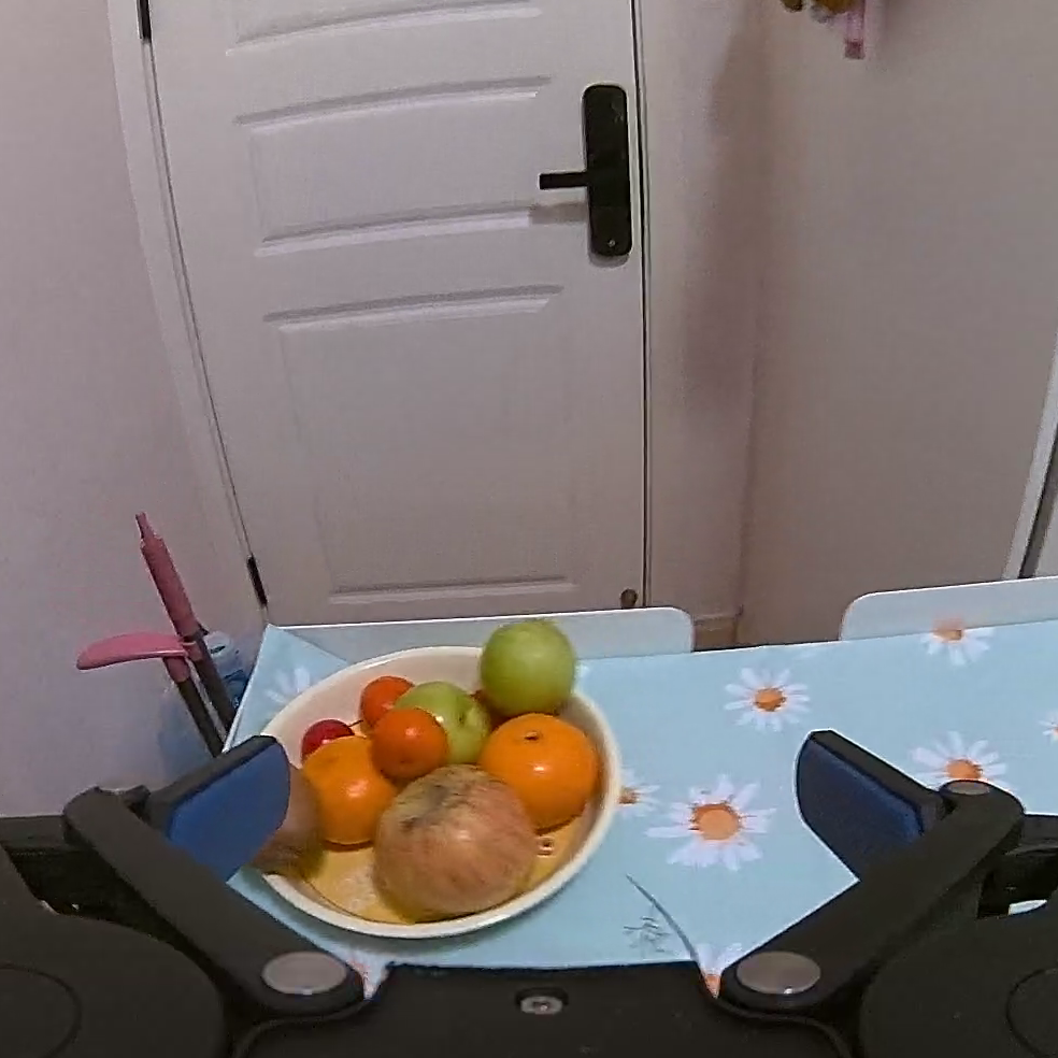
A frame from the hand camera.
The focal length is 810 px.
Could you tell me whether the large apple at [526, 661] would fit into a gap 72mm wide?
Yes.
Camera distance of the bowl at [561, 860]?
~383mm.
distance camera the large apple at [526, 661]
~419mm.
